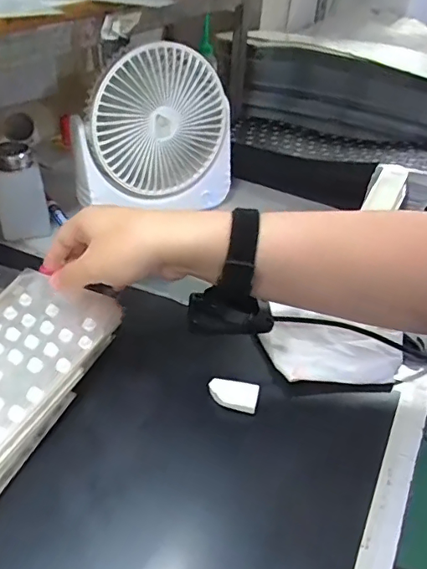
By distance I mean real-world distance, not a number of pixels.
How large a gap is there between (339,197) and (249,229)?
15.74 inches

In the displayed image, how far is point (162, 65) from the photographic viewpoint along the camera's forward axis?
550mm

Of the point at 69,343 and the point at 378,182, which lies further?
the point at 378,182

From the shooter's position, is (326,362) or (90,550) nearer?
(90,550)

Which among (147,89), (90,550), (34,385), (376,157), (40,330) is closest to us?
(90,550)

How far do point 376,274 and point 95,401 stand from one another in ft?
0.788

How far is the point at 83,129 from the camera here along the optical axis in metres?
0.550

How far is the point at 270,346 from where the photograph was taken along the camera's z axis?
0.460 meters

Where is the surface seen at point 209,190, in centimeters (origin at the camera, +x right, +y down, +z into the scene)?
(-0.5, -12.4, 66.6)

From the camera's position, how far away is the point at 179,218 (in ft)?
1.240

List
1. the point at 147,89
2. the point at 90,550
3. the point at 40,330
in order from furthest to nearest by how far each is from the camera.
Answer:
1. the point at 147,89
2. the point at 40,330
3. the point at 90,550

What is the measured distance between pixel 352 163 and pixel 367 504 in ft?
1.531

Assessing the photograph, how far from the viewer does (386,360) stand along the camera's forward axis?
446 mm

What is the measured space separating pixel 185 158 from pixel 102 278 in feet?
0.920

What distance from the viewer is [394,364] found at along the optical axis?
0.445 metres

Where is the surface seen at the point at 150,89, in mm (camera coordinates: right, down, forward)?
(-69, -213, 557)

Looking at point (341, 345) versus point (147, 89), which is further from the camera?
point (147, 89)

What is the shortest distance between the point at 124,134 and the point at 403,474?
44.0 centimetres

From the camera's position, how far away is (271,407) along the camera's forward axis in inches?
16.06

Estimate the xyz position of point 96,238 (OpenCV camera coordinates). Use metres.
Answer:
(-0.089, -0.035, 0.387)

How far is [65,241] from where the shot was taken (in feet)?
1.449

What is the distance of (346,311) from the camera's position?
0.387m

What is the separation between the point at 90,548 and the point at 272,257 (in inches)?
9.04
